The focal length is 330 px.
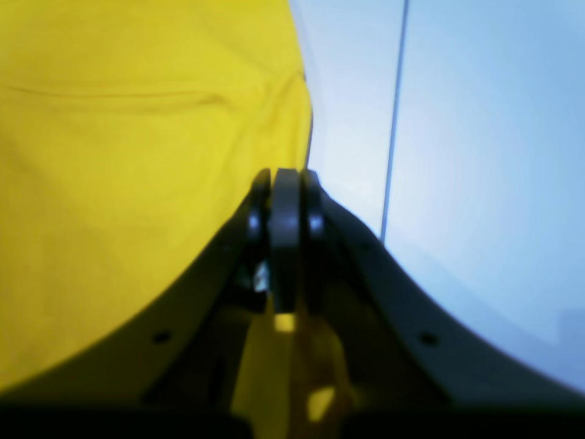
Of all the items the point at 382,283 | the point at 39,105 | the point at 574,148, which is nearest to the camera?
the point at 382,283

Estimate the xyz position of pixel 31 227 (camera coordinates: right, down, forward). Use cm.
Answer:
(-12.4, 0.4, 15.8)

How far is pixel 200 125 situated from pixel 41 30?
0.355ft

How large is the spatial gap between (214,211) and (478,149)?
10.9 centimetres

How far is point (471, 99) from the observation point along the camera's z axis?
131 mm

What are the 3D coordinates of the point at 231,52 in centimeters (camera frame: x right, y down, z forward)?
(-2.8, -7.7, 15.4)

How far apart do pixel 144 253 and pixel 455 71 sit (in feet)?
0.496

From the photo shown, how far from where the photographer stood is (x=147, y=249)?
0.484 ft

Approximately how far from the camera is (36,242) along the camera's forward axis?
0.514 feet

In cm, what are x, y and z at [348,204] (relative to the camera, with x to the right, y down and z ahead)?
(2.2, -0.6, 13.3)

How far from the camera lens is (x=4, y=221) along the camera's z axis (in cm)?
16.1

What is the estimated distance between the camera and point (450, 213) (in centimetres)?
12.6

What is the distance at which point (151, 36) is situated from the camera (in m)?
0.163

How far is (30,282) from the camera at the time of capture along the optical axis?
15.4cm

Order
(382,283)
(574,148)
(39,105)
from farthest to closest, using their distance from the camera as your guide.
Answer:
(39,105) → (574,148) → (382,283)

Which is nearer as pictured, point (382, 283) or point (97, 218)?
point (382, 283)

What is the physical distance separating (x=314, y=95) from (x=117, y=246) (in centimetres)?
10.9

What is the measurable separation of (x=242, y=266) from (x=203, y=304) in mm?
18

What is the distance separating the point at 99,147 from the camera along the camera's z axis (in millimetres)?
159

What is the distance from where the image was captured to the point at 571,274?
11.6 centimetres

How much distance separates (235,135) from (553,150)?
0.125 meters

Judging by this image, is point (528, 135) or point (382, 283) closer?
point (382, 283)

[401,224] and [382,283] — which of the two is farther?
[401,224]
